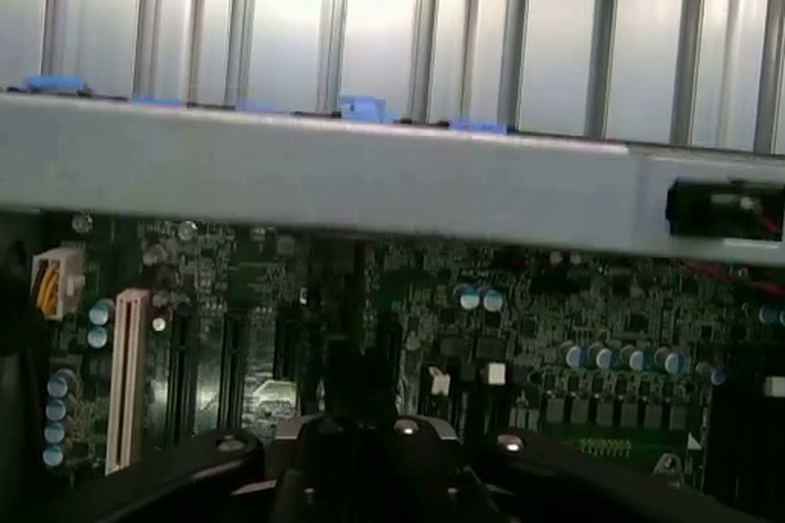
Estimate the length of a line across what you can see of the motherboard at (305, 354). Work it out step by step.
Real size ≈ 30.0 cm
Edge pixels: (50, 344), (780, 375)
Size in pixels = √((780 − 50)² + (375 − 344)²) = 731 px
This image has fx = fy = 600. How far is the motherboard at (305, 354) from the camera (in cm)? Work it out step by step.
Distance = focal length × real size / size in pixels = 600 × 30.0 / 731 = 24.6 cm
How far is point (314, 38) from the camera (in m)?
0.259
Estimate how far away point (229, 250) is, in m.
0.241
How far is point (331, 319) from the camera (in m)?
0.243
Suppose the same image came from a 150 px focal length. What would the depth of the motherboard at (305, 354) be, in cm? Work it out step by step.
Distance = focal length × real size / size in pixels = 150 × 30.0 / 731 = 6.2 cm
